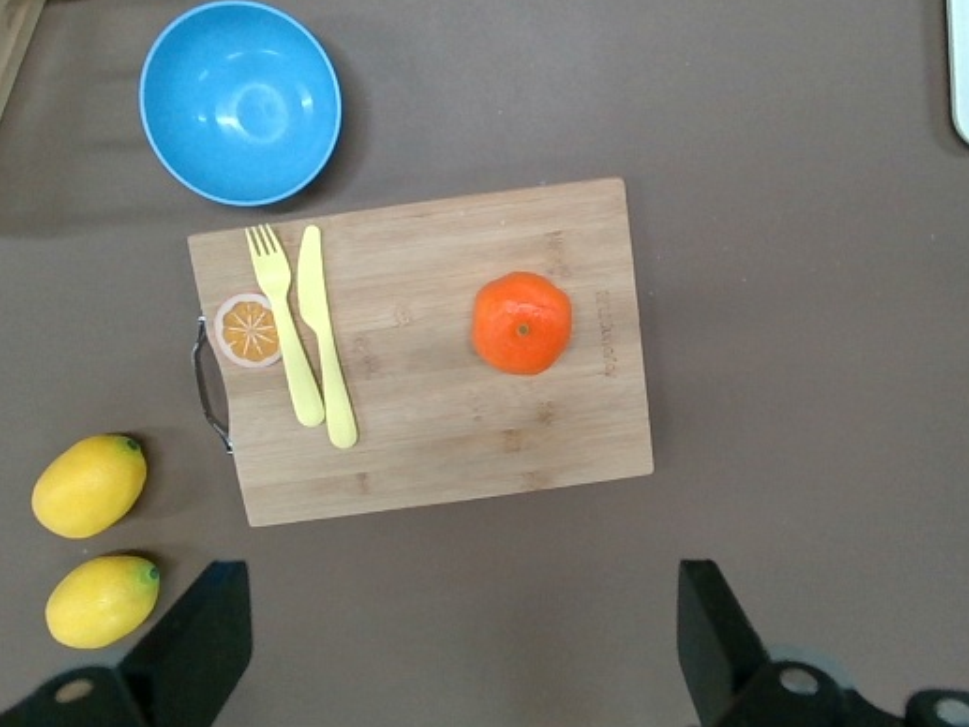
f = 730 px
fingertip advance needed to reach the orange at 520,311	34 centimeters
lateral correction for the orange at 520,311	right
